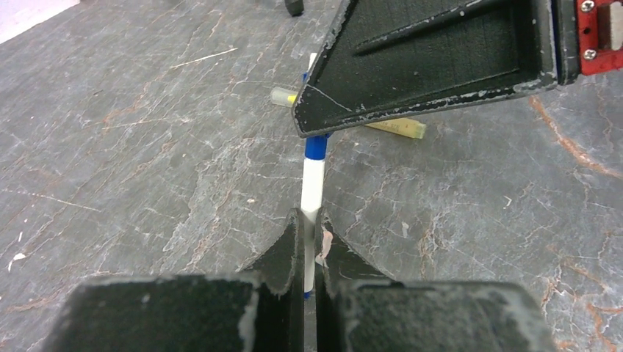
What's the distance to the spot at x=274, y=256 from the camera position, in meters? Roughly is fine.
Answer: About 0.09 meters.
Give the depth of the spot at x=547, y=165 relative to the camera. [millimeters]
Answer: 185 millimeters from the camera.
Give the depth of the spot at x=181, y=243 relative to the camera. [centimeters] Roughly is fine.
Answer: That's 19 centimeters.
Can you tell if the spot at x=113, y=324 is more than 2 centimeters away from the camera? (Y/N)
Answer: Y.
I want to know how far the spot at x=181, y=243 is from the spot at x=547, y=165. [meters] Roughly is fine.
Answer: About 0.22 meters apart.
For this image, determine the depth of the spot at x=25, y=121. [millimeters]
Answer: The spot at x=25, y=121 sits about 300 millimeters away.
